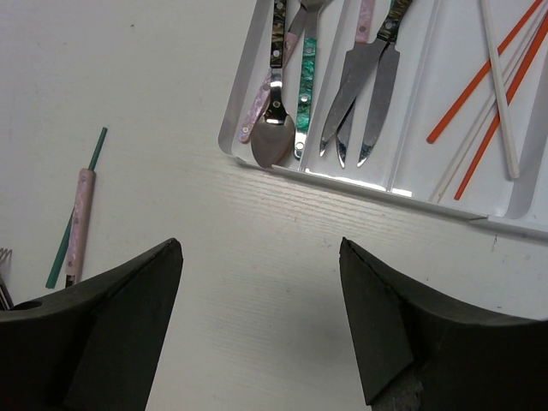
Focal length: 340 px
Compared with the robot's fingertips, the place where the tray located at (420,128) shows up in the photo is higher.
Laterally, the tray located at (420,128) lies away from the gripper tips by 0.139 m to the right.
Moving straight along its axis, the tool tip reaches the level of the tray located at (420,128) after 0.169 m.
